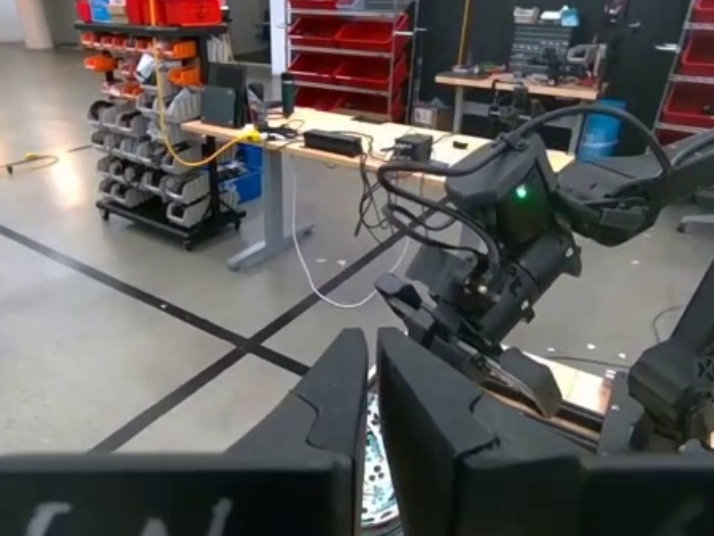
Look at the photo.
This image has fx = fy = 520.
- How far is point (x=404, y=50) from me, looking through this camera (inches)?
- Close to 213 inches.
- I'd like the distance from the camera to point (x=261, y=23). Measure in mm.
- I'd say 6153 millimetres.
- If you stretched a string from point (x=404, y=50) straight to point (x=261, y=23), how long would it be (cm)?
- Roughly 194 centimetres.
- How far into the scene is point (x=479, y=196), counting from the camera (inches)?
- About 15 inches.
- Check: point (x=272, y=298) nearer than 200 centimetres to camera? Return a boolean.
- false
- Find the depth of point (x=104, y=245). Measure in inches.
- Looks like 120 inches.
